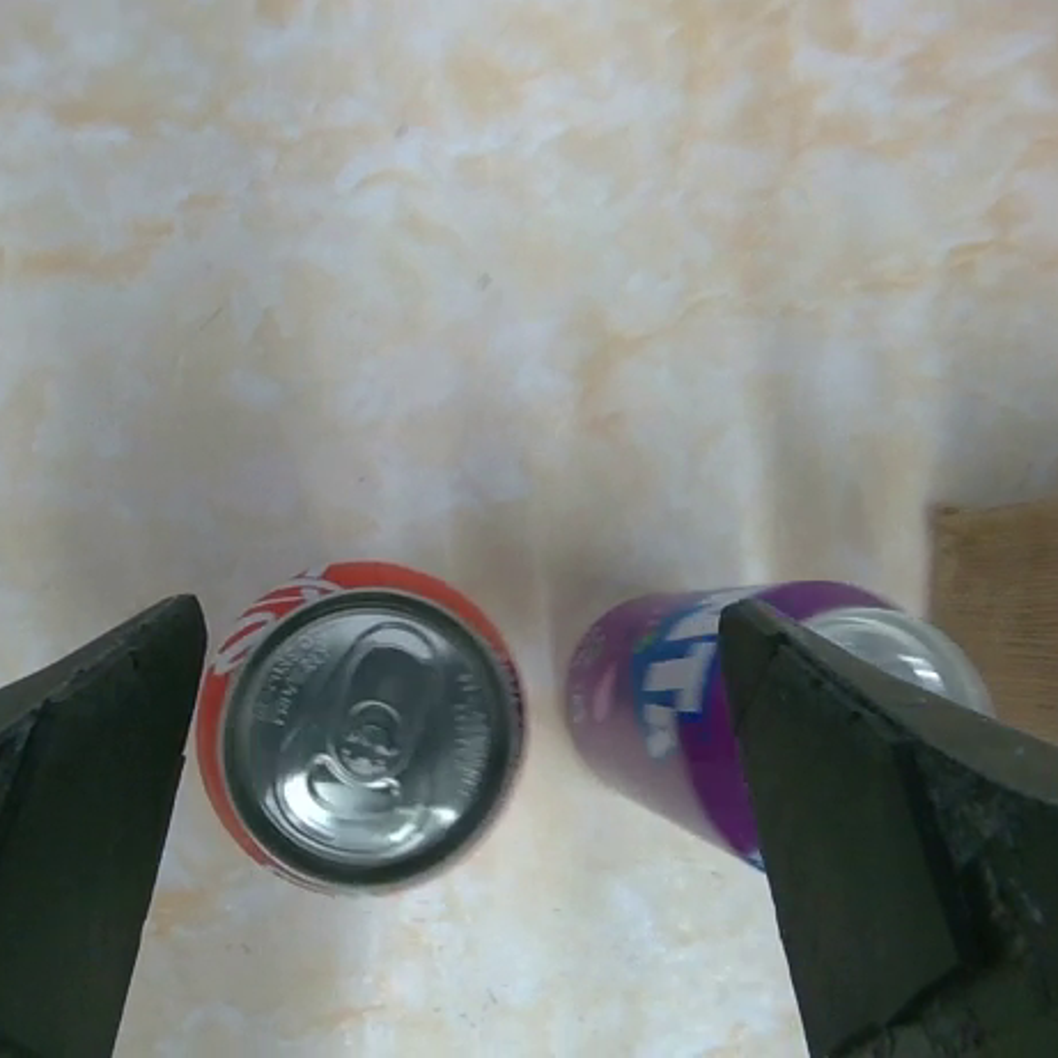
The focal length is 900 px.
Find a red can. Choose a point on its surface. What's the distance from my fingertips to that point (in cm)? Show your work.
Where the fingertips would meet: pixel (462, 624), depth ≈ 14.9 cm
Red can: pixel (361, 730), depth ≈ 16.3 cm
Forward = object depth - fingertip depth = 16.3 - 14.9 = 1.4 cm
Right of the fingertips ≈ -1.8 cm
Down from the fingertips ≈ 2.1 cm
Total distance = sqrt(forward^2 + right^2 + down^2) = sqrt(1.4^2 + (-1.8)^2 + 2.1^2) = 3.1 cm
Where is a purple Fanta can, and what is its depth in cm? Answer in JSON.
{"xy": [646, 689], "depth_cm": 21.3}
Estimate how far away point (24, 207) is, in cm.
27.8
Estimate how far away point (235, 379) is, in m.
0.282
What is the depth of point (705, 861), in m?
0.286
